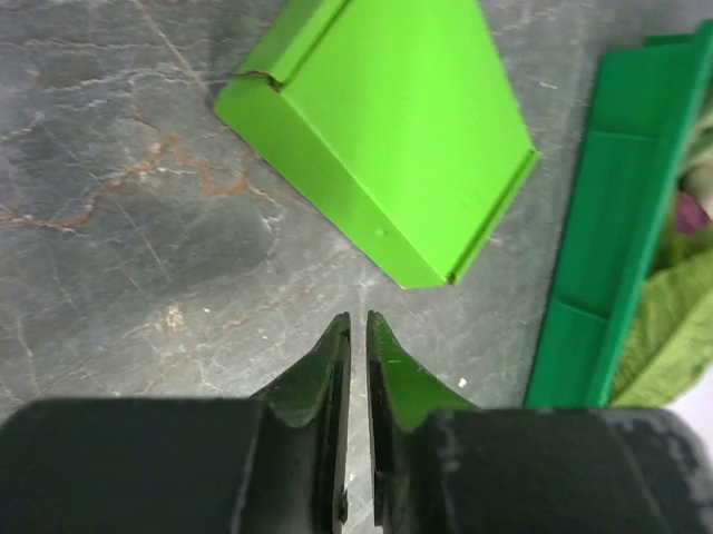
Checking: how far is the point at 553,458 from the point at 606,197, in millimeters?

About 303 millimeters.

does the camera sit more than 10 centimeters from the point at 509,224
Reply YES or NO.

YES

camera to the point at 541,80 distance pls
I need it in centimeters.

Roughly 24.5 centimeters.

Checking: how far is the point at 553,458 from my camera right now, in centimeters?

Roughly 3.1 centimeters from the viewpoint.

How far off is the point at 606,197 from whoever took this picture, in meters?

Close to 0.288 meters.

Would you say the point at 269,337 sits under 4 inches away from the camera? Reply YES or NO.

NO

